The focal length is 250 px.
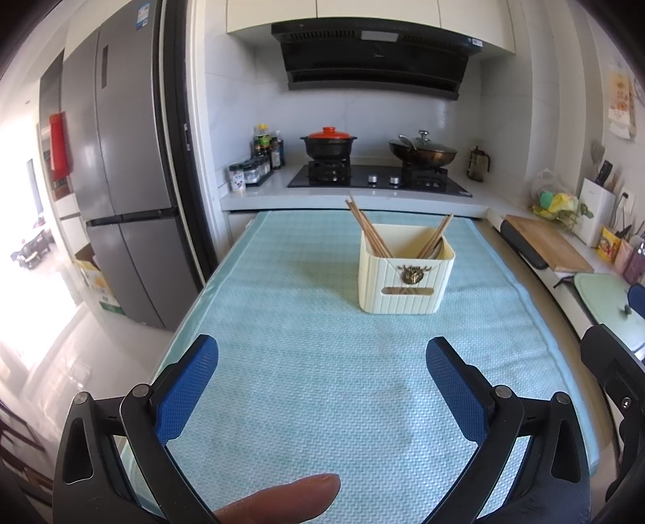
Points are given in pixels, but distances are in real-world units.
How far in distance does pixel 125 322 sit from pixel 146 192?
3.772 feet

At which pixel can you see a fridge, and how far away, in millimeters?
[120,181], 783 millimeters

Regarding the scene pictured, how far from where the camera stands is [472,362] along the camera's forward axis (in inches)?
13.35

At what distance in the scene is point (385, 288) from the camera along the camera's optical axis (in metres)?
0.412

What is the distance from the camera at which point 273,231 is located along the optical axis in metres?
0.736

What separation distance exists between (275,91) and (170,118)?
0.691 meters

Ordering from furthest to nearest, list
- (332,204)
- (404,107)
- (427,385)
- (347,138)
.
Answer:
(404,107), (347,138), (332,204), (427,385)

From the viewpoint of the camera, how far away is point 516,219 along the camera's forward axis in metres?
0.625

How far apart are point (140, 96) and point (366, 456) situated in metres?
1.181

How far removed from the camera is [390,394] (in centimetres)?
31.1

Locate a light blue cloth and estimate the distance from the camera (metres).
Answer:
(302, 362), 0.368 metres

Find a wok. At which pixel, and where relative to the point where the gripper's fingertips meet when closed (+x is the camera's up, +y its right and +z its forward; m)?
(423, 151), offset (0.490, 0.406, 0.715)

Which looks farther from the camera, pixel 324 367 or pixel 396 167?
pixel 396 167

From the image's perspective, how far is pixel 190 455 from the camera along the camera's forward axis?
22.6 centimetres

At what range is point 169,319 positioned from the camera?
4.069 feet

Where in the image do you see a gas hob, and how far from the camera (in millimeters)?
[379, 179], 965 millimeters

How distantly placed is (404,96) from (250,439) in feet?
4.816

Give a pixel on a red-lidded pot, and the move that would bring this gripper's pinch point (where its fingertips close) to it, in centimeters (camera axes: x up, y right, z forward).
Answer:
(329, 143), offset (54.0, 3.5, 80.3)

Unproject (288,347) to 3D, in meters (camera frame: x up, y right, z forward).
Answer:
(-0.133, -0.052, 0.395)

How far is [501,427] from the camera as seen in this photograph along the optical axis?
0.156 ft

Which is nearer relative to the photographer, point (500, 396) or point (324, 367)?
point (500, 396)

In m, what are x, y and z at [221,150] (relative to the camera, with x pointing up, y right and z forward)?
(0.447, -0.381, 0.827)

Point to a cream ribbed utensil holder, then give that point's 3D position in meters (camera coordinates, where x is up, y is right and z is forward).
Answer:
(405, 277), at (-0.018, 0.139, 0.392)
